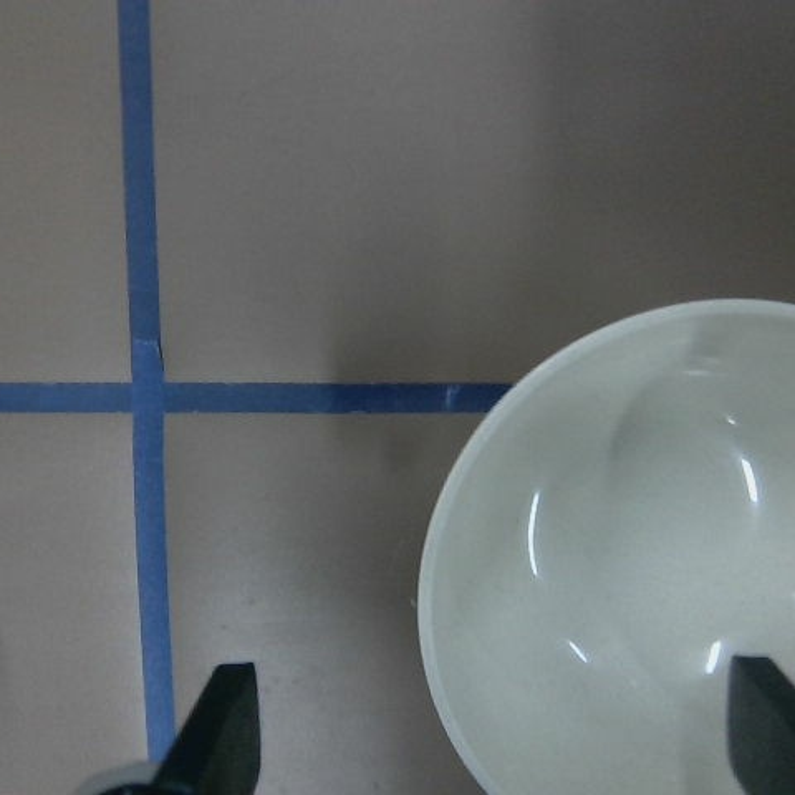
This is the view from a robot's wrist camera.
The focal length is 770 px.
In the tool frame, the bowl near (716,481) is offset from the fingertips by 81 millimeters to the right, 21 millimeters up and 94 millimeters forward.
